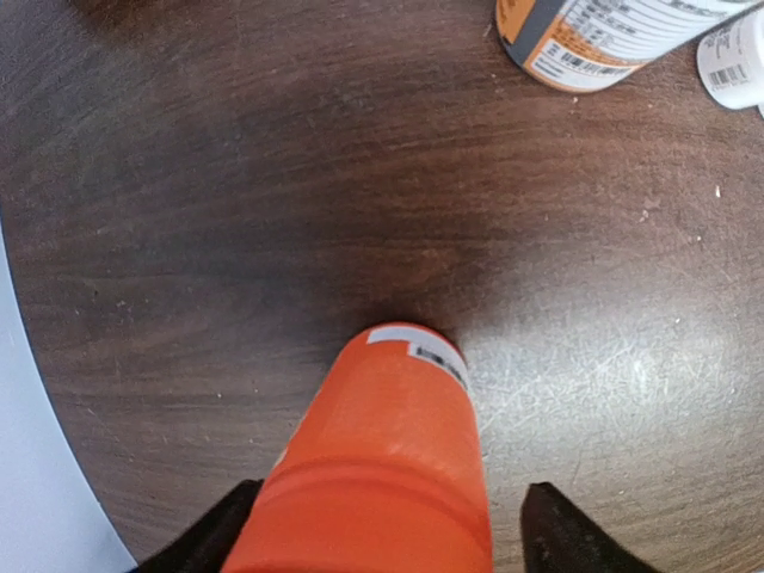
The gripper, to aim squarely at the orange-red bottle, must move in the image up.
